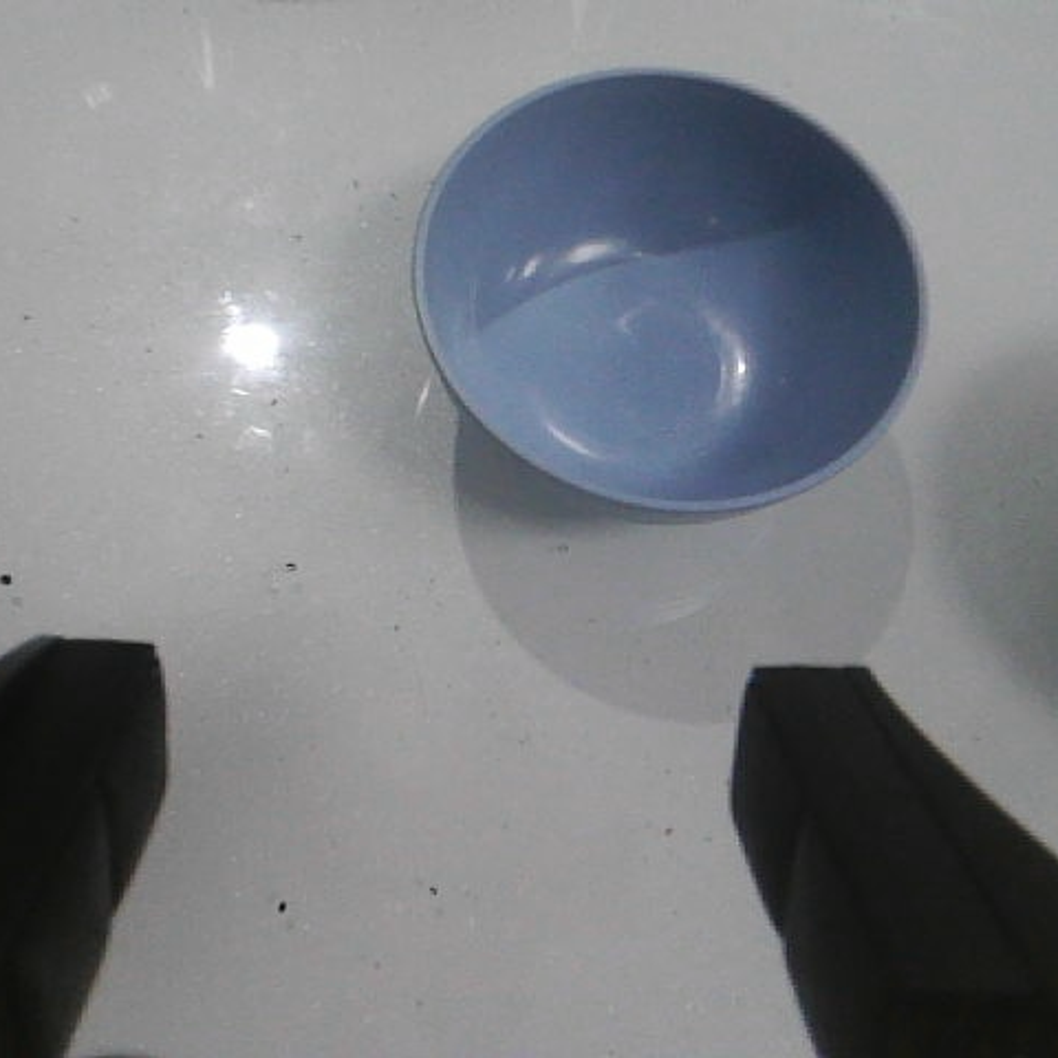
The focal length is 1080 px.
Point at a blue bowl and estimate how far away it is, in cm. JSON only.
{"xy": [668, 285], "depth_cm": 33.7}
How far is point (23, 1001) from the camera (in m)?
0.073
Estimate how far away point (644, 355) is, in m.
0.331
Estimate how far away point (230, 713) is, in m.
0.287
